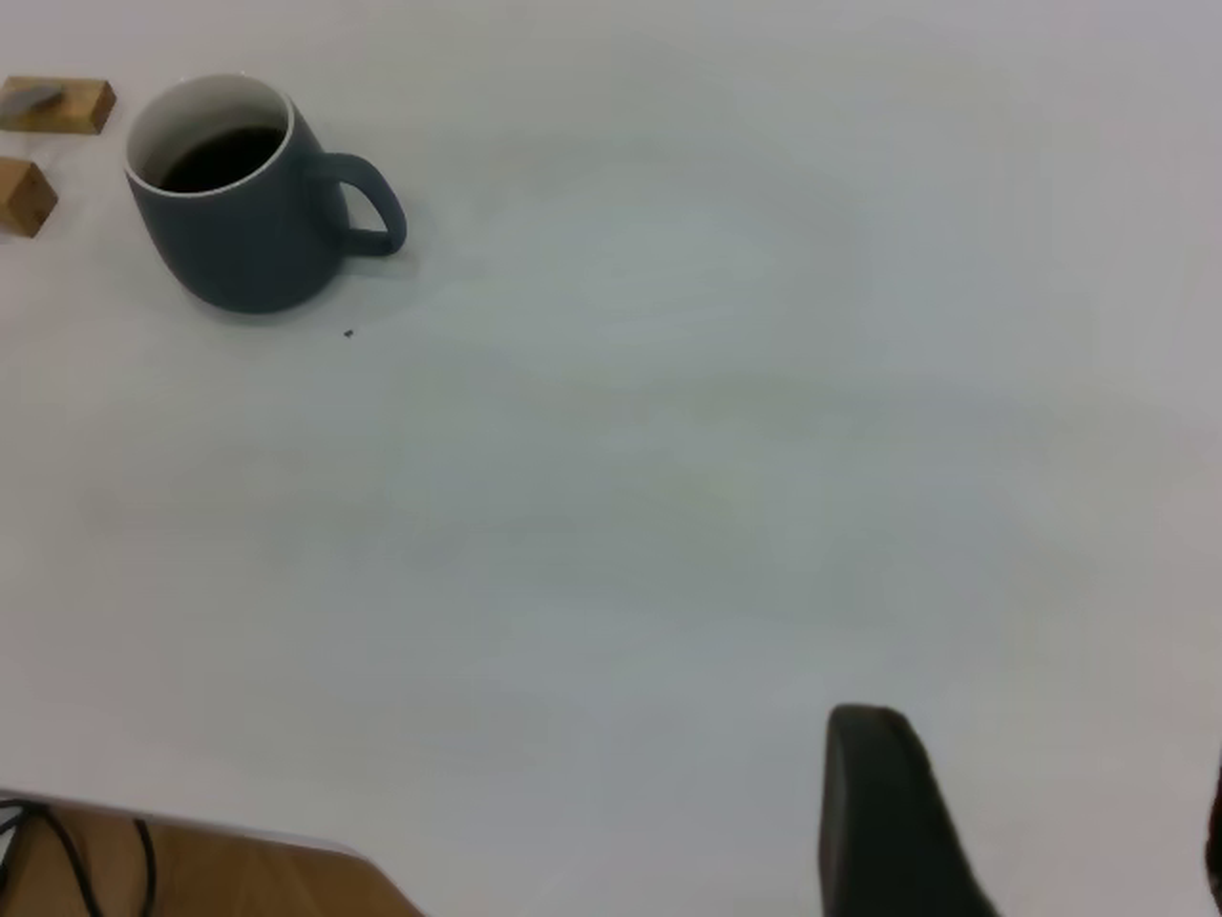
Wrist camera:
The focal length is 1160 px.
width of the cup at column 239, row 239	95 mm.
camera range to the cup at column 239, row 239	557 mm.
